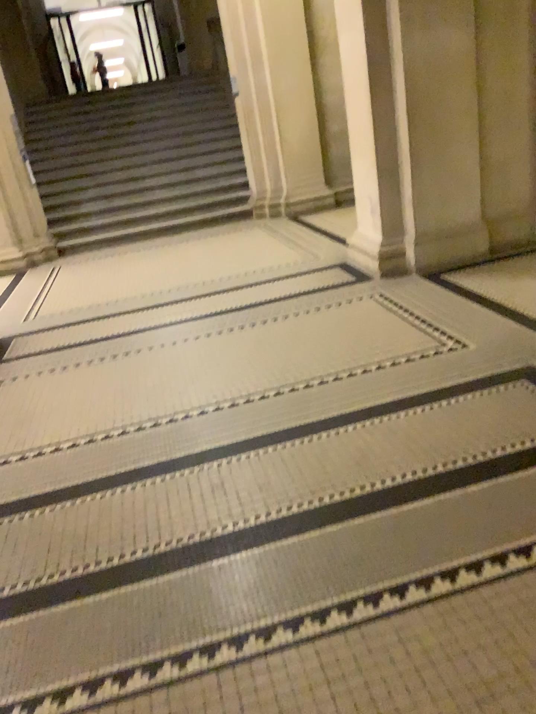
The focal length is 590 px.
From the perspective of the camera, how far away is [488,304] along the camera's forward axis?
12.7 ft

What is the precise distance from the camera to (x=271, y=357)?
3.59 meters

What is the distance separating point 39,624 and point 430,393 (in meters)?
1.91

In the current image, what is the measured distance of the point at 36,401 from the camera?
3.52 m

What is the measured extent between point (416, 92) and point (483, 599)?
3512 millimetres

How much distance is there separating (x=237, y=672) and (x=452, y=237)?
12.3ft

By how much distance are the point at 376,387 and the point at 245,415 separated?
676 mm

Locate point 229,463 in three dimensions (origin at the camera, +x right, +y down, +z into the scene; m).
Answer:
(-0.16, 0.49, 2.54)

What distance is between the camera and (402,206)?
443cm

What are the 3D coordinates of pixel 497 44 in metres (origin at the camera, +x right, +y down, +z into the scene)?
(1.64, -2.17, 4.23)

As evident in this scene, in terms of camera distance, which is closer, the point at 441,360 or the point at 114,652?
the point at 114,652

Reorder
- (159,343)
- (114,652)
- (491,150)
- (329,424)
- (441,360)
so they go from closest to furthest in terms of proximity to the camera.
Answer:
(114,652)
(329,424)
(441,360)
(159,343)
(491,150)

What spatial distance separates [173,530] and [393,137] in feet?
10.8

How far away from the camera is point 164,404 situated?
3.20 m

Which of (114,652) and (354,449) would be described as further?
(354,449)

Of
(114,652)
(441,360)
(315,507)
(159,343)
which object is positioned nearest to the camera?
(114,652)

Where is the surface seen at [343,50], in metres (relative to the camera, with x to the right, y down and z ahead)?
(0.55, -2.15, 4.26)

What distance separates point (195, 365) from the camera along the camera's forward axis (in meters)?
3.66

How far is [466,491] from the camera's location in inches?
83.2

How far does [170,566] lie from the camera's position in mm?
1988

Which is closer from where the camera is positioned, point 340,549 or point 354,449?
point 340,549

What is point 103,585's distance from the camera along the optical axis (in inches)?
76.6

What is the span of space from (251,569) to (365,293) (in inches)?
116
